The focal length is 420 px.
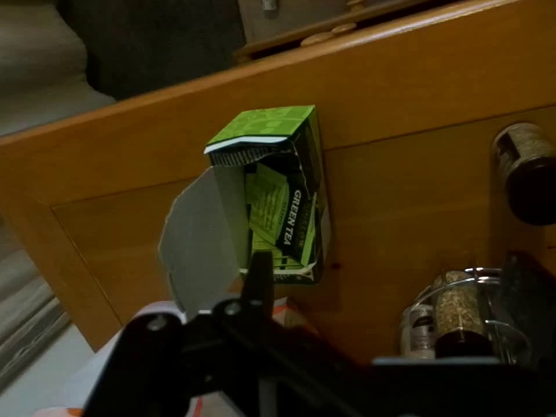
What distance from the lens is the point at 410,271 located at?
1.378 ft

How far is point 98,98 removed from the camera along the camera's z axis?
1.398 metres

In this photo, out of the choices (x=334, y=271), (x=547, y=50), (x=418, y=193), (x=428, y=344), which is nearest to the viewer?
(x=547, y=50)

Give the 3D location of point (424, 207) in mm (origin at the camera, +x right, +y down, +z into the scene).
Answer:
(136, -1, 385)

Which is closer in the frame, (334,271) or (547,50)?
(547,50)

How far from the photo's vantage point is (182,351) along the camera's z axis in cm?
10.9

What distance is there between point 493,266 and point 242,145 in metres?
0.267

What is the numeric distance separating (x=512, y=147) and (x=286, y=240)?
0.620ft

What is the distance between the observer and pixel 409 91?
34.4 centimetres

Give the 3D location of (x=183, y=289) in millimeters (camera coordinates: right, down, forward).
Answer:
(-62, 54, 285)

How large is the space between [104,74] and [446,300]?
1.389m

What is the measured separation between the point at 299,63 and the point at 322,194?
0.374ft

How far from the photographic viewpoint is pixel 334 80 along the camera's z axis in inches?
14.07

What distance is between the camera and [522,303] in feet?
0.458

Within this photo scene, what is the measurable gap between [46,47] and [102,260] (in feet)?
3.193

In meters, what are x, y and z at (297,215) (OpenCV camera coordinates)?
(0.016, 0.006, 0.351)

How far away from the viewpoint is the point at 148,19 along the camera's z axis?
51.78 inches

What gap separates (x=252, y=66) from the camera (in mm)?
380

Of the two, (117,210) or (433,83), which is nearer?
(433,83)

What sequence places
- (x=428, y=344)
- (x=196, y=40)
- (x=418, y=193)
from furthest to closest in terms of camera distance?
(x=196, y=40), (x=418, y=193), (x=428, y=344)

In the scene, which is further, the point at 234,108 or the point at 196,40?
the point at 196,40

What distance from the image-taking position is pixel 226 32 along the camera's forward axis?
1.268 meters

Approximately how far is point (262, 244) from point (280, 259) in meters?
0.024
